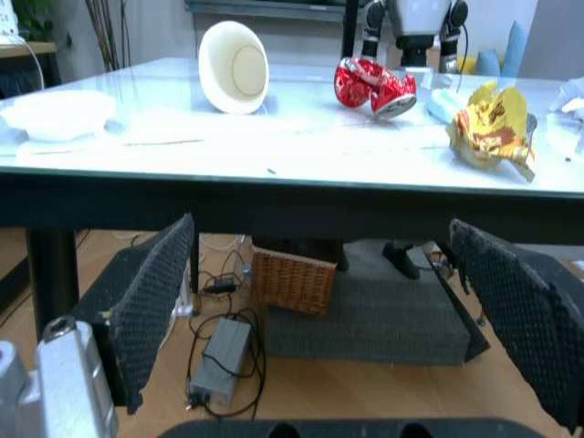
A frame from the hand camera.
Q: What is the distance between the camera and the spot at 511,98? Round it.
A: 0.28 meters
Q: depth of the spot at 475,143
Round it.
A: 0.26 meters
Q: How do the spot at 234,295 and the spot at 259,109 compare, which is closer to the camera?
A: the spot at 259,109
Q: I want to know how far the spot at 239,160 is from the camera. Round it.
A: 0.25 meters
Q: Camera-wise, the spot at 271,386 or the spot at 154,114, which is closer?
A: the spot at 154,114
